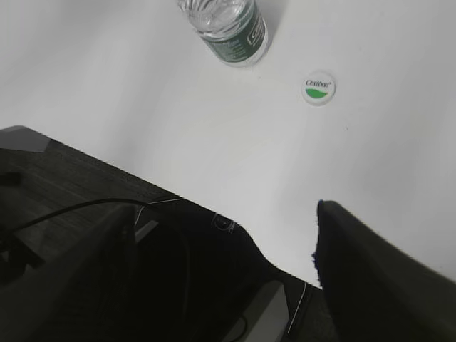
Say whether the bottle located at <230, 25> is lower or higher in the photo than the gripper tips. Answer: higher
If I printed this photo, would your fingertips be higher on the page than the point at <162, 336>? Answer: yes
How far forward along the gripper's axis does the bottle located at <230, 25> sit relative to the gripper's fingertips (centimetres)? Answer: 20.3
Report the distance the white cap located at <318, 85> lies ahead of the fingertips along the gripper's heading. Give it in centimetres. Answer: 23.8
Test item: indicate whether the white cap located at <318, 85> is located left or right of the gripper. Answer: right
